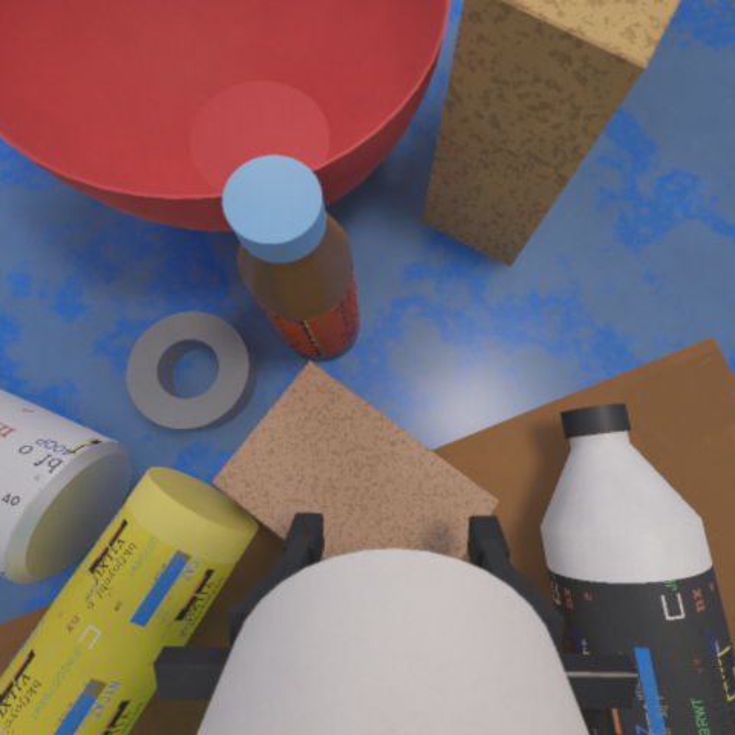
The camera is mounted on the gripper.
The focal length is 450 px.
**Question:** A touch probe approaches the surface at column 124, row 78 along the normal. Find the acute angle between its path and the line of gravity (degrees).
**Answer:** 47

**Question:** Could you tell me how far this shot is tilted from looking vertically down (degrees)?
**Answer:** 12

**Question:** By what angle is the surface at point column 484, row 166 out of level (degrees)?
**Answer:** 90

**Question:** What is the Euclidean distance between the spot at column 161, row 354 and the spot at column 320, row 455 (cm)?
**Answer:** 10.4

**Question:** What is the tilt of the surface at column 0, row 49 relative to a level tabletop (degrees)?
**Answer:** 76

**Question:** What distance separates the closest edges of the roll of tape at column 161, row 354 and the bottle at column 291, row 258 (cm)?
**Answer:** 2.0

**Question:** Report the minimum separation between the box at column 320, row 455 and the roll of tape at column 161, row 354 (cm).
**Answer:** 2.2

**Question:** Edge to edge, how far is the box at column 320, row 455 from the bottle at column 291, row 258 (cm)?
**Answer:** 0.8

